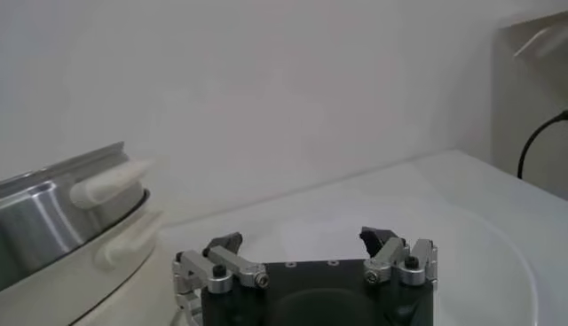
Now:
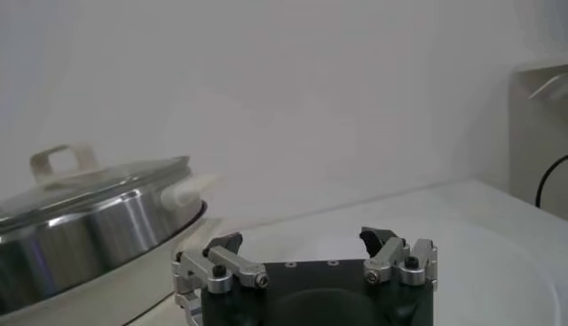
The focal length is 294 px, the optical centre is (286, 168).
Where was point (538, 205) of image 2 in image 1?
[520, 176]
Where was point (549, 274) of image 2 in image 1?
[525, 251]
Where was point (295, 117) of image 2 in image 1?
[261, 89]
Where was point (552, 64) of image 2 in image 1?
[538, 16]
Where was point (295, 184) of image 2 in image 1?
[266, 162]
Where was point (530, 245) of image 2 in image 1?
[507, 220]
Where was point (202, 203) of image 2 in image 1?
[144, 191]
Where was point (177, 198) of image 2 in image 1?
[101, 189]
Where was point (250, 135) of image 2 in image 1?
[215, 111]
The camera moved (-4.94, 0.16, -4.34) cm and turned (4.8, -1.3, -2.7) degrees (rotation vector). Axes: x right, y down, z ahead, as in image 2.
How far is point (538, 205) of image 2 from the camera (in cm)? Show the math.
In image 1: (520, 176)
Lens distortion: small
Without the rotation = (520, 176) rotated by (-4.8, 1.3, 2.7) degrees = (532, 213)
Shift in y = 213 - 205 = 8 px, too small to triangulate
Estimated depth: about 50.6 cm
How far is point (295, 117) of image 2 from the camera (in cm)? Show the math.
In image 1: (261, 89)
Lens distortion: small
Without the rotation = (261, 89) rotated by (-4.8, 1.3, 2.7) degrees = (271, 114)
Shift in x = 271 - 295 = -24 px
Pixels from centre = 271 - 286 = -15 px
Depth = (focal length * move right - pixels from centre * move ahead) / shift = (294 * (-4.94) - (-15) * (-4.34)) / (-24) = (-1452.36 - 65.1) / (-24) = -1517.46 / (-24) = 63.2 cm
